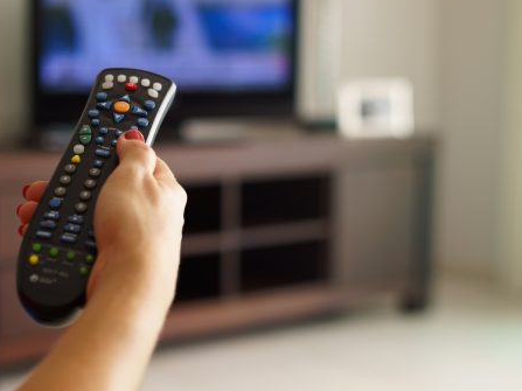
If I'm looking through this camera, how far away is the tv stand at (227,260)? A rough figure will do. The tv stand at (227,260) is at a depth of 4.9 m.
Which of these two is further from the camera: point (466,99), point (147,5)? Of point (466,99) and point (147,5), the more distant from the viewpoint is point (466,99).
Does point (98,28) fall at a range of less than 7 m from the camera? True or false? True.
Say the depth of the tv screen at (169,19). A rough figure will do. Seen from the camera, the tv screen at (169,19) lies at a depth of 5.0 m.
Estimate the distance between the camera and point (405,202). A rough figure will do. The image puts point (405,202) at a depth of 5.4 m.
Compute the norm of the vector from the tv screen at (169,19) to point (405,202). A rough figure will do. A string stretched from the tv screen at (169,19) to point (405,202) would measure 1.1 m.
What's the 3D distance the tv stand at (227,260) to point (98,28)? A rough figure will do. Measured in 3D, the distance from the tv stand at (227,260) to point (98,28) is 0.9 m.
